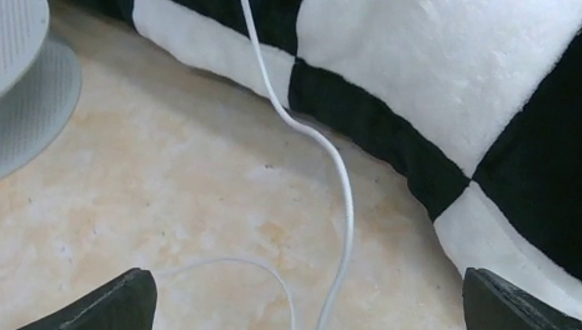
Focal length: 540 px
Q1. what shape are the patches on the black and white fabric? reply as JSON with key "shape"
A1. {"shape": "square"}

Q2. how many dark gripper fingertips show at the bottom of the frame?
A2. Two dark gripper fingertips are showing.

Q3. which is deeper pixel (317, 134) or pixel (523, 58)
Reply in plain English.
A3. When pixel (317, 134) and pixel (523, 58) are compared by camera distance, the farther is pixel (317, 134).

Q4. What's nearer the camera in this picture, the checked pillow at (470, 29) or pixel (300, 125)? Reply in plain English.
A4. In this photo, of the checked pillow at (470, 29) and pixel (300, 125), the one closer to the camera is the checked pillow at (470, 29).

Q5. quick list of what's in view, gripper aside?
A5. checked plush fabric, white cables, grey rounded plastic object, tan mottled surface

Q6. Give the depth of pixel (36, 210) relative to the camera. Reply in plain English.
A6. The picture puts pixel (36, 210) at a depth of 40.3 cm.

